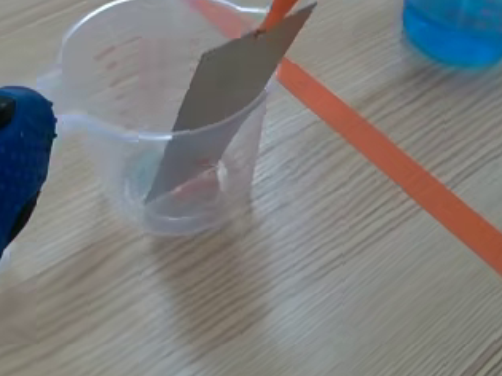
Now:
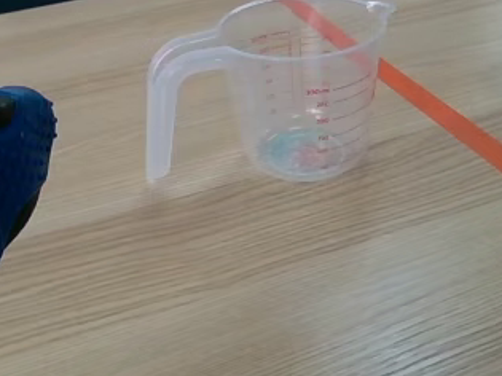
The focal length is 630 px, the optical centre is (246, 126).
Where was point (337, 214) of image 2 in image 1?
[231, 275]
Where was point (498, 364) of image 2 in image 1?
out of view
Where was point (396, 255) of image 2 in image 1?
[307, 328]
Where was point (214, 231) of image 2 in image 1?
[89, 328]
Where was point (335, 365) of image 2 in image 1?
out of view
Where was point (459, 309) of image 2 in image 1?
out of view
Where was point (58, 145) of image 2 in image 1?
out of view
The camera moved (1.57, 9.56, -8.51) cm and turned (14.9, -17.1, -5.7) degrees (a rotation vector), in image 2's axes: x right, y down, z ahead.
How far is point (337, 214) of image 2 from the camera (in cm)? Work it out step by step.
Same point in image 1: (231, 275)
Lens distortion: small
With the camera's turn undone = (231, 275) rotated by (-14.9, 17.1, 5.7) degrees = (407, 482)
Parallax in y = 482 - 214 = 268 px
Pixels from centre = 482 - 126 = 356 px
Depth = (focal length * move down - pixels from centre * move ahead) / parallax = (630 * 9.56 - 356 * (-8.51)) / 268 = (6022.8 - (-3029.56)) / 268 = 9052.36 / 268 = 33.8 cm
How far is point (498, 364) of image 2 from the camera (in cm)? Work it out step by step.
Same point in image 1: out of view, so can't triangulate
Depth by eye ≈ 24.9 cm
